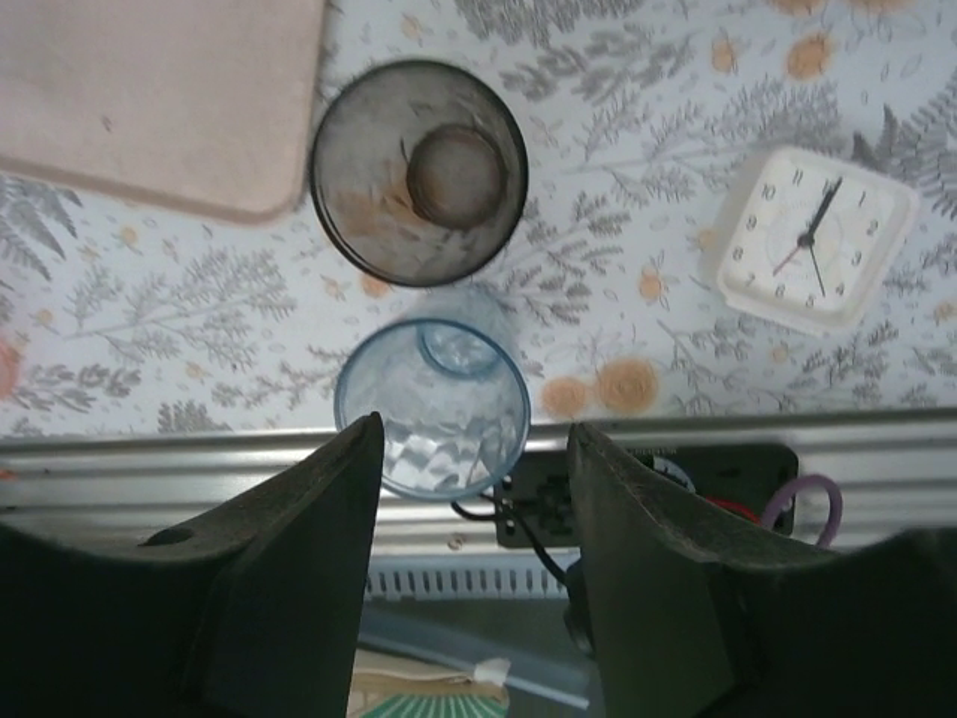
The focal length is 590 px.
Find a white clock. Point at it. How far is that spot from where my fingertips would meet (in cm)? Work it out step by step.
Where the fingertips would meet: pixel (474, 432), depth ≈ 14.9 cm
White clock: pixel (812, 228), depth ≈ 31.6 cm
Ahead = object depth − fingertip depth = 31.6 − 14.9 = 16.7 cm
Right of the fingertips ≈ 18.1 cm
Down from the fingertips ≈ -8.9 cm
Distance = √(ahead² + right² + down²) = √(16.7² + 18.1² + (-8.9)²) = 26.2 cm
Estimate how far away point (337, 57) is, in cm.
33.6
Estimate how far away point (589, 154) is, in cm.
34.2
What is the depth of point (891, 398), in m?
0.372
